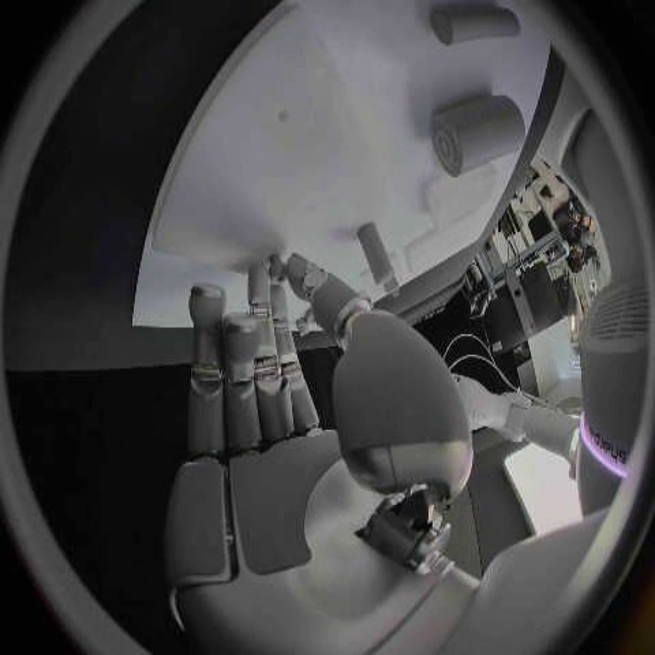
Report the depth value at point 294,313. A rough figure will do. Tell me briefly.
About 27cm.
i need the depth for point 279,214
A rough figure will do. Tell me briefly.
Roughly 10cm from the viewpoint.
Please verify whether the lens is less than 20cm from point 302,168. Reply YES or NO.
YES
